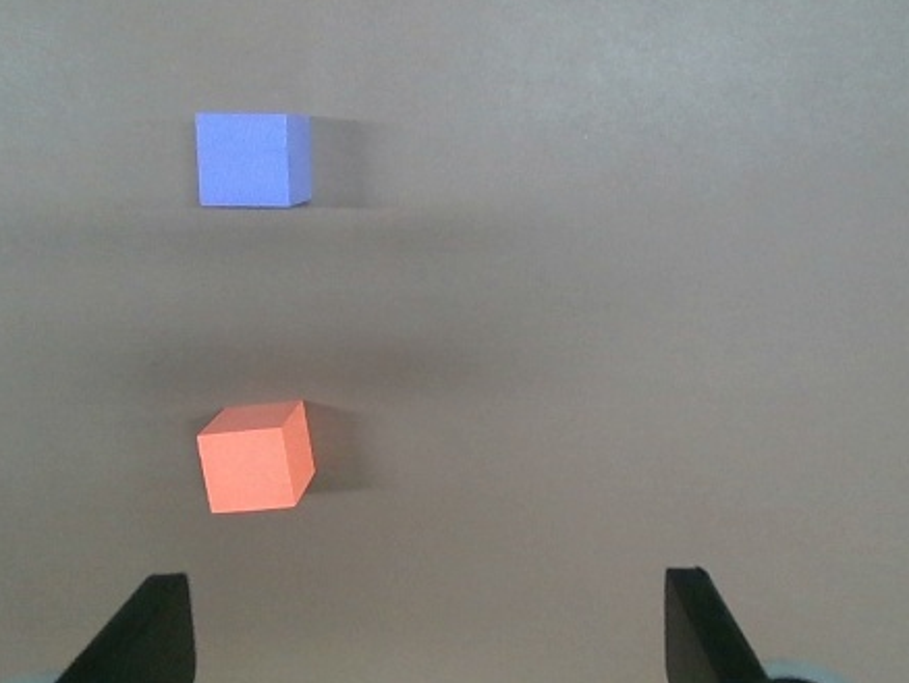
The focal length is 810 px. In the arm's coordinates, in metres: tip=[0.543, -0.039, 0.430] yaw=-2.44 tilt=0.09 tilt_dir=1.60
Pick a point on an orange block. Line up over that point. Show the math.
Orange block: at (258, 466)
Spot straight below the gripper: (496, 261)
Gap right in the picture ~ -0.167 m
Gap up in the picture ~ -0.135 m
Picture right, in the arm's axes = (cos(yaw), sin(yaw)) = (cos(-2.44), sin(-2.44)) = (-0.764, -0.645)
Picture up, in the arm's axes = (-sin(yaw), cos(yaw)) = (0.645, -0.764)
Move = gap right * picture right + gap up * picture up = -0.167 * (-0.764, -0.645) + (-0.135) * (0.645, -0.764) = (0.041, 0.211) m
Goal = tip + move = (0.543, -0.039) + (0.041, 0.211) = (0.584, 0.172) m
Length of the move = sqrt(0.041**2 + 0.211**2) = 0.215 m
Lined up before the move (within 0.02 m)? 0.215 >= 0.02, so no
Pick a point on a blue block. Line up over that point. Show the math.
Blue block: at (254, 154)
Spot straight below the gripper: (496, 261)
Gap right in the picture ~ -0.153 m
Gap up in the picture ~ 0.081 m
Picture right, in the arm's axes = (cos(yaw), sin(yaw)) = (cos(-2.44), sin(-2.44)) = (-0.764, -0.645)
Picture up, in the arm's axes = (-sin(yaw), cos(yaw)) = (0.645, -0.764)
Move = gap right * picture right + gap up * picture up = -0.153 * (-0.764, -0.645) + 0.081 * (0.645, -0.764) = (0.169, 0.037) m
Goal = tip + move = (0.543, -0.039) + (0.169, 0.037) = (0.712, -0.002) m
Length of the move = sqrt(0.169**2 + 0.037**2) = 0.173 m
Lined up before the move (within 0.02 m)? 0.173 >= 0.02, so no
